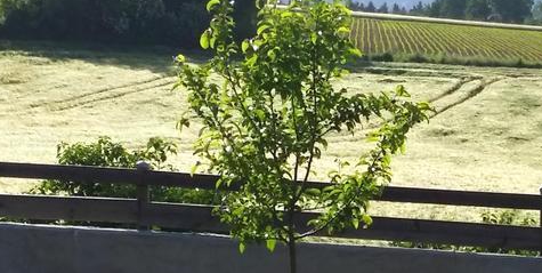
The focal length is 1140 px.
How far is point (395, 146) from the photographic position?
8777 mm

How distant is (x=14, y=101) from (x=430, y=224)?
37.8 meters

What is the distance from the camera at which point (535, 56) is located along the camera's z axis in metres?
77.1

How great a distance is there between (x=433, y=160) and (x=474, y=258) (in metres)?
21.6

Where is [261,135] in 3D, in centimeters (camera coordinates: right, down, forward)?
(-7, -1, 884)

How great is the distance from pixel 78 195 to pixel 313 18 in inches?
188

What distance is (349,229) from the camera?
34.2 ft

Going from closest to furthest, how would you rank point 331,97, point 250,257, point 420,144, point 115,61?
point 331,97, point 250,257, point 420,144, point 115,61

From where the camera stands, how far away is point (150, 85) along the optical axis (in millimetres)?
52861

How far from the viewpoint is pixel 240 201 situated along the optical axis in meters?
8.93

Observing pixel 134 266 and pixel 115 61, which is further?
pixel 115 61

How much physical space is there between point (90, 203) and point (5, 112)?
32.9 m

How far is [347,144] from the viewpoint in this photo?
116 ft

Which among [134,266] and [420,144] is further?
[420,144]

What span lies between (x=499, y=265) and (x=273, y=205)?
2.41 m

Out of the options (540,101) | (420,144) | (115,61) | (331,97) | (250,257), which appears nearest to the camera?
(331,97)

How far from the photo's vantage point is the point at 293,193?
9064mm

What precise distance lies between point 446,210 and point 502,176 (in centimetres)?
776

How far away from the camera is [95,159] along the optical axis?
1301 cm

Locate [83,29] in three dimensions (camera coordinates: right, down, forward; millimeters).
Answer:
(-11997, -6881, 75584)

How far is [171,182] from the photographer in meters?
10.8

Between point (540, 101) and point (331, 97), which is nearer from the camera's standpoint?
point (331, 97)

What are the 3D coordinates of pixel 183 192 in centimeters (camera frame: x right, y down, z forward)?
(-91, 58, 1197)
